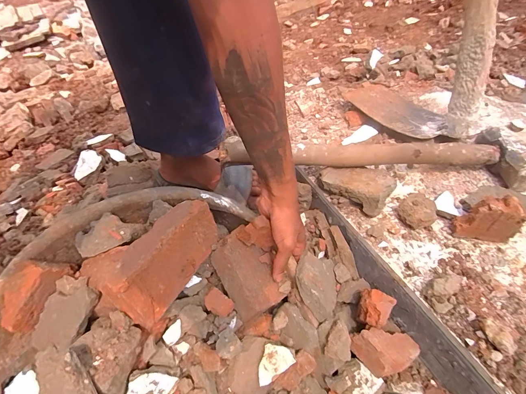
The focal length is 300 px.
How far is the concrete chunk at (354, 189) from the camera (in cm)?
50.0
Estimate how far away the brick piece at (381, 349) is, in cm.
39.0
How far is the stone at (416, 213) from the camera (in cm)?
46.1
